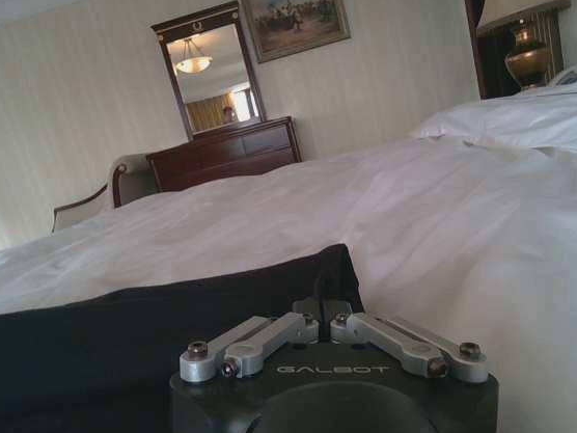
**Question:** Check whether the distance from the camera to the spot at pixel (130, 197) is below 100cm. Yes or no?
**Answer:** no

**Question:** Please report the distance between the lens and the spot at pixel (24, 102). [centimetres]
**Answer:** 364.1cm

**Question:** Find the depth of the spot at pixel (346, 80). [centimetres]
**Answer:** 341.0cm

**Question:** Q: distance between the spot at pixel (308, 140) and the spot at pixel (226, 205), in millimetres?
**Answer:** 2764mm

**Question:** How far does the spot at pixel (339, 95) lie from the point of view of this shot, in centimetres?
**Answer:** 343.9cm

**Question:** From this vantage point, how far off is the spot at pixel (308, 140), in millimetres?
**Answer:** 3534mm

